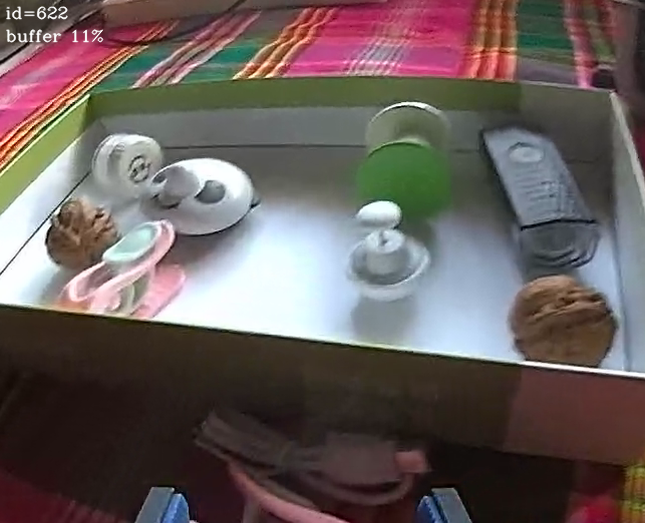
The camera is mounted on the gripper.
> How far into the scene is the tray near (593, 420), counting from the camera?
about 5.0 in
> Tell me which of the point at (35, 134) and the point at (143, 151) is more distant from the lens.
the point at (35, 134)
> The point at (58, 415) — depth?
about 6.9 in
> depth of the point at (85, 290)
about 7.4 in
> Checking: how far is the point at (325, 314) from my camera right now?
about 7.5 in
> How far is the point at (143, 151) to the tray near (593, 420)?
about 7.9 in
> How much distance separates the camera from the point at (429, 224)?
about 8.6 in
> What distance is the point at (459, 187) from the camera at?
about 9.2 in
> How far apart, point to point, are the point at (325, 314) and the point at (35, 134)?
about 9.9 in
